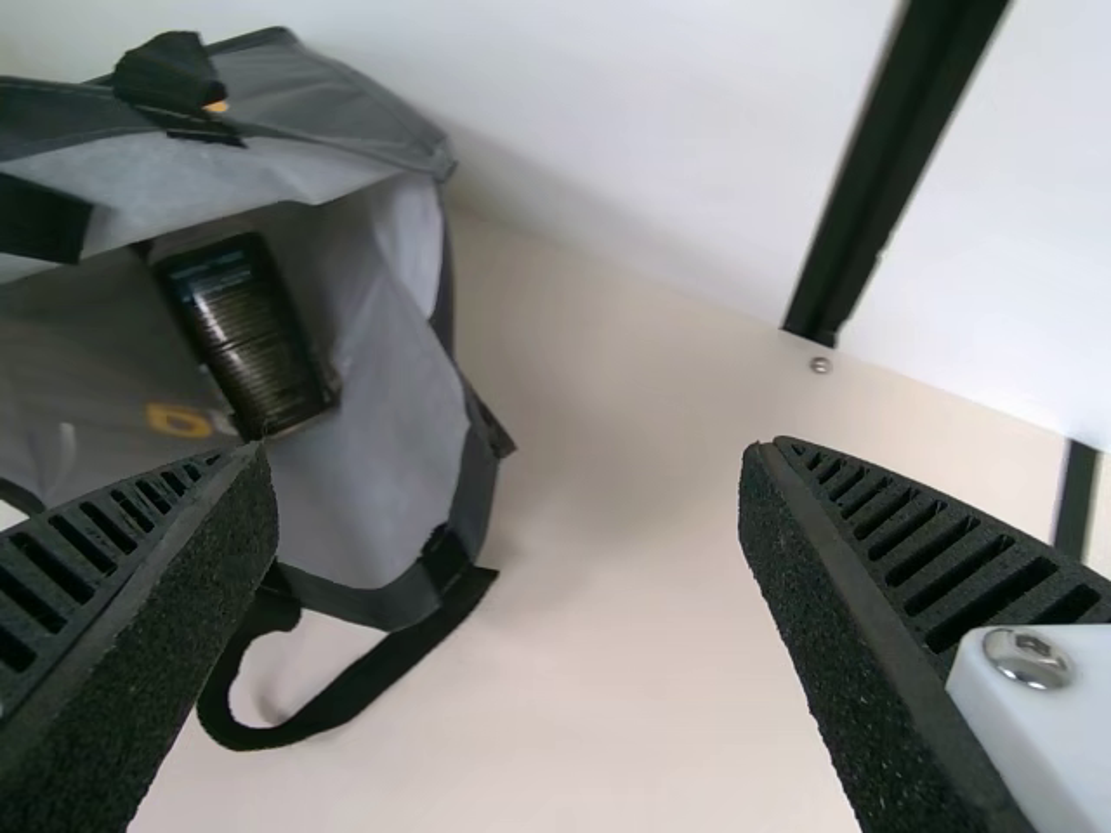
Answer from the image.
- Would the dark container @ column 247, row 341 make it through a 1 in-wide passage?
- Nope
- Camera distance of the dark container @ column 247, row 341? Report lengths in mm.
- 394 mm
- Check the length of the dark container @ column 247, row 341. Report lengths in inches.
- 4.5 in
